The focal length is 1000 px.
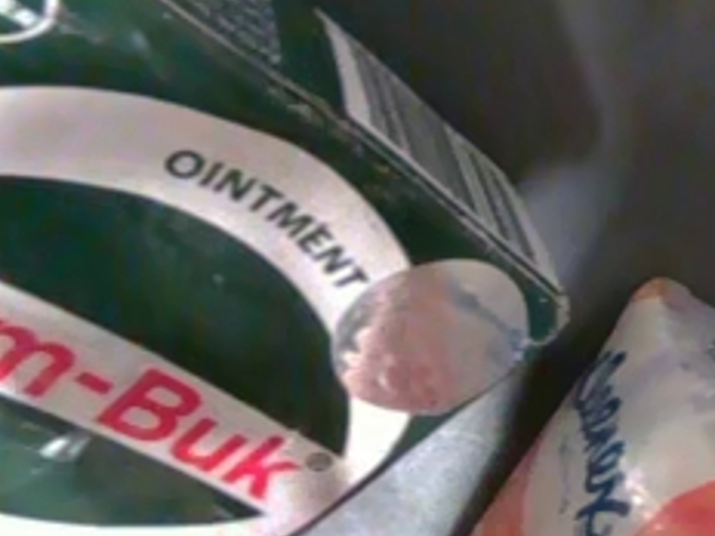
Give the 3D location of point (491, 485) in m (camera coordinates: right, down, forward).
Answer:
(0.017, 0.027, 0.125)

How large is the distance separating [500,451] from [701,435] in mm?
43

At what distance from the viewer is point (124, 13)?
6.8 cm

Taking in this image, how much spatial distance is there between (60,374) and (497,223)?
0.124 ft

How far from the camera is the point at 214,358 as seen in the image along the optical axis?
0.088 m

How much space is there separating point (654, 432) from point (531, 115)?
0.129ft

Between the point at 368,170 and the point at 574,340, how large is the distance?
0.156 feet

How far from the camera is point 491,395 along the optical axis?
0.394 ft

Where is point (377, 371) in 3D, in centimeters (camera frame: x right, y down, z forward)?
(0.2, 0.9, 9.2)

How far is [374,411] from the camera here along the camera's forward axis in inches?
3.72

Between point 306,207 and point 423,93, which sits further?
point 423,93

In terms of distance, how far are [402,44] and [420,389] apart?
37 millimetres

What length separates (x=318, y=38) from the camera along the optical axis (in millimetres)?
83

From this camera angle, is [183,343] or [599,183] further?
[599,183]

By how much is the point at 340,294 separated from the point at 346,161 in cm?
1.2

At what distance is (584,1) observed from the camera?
104mm

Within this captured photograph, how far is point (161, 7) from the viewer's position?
0.069 m

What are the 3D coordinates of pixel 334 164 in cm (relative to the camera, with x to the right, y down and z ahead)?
(-0.1, -0.8, 7.9)

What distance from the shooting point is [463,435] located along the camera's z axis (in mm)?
123

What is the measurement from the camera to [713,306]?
4.51 inches
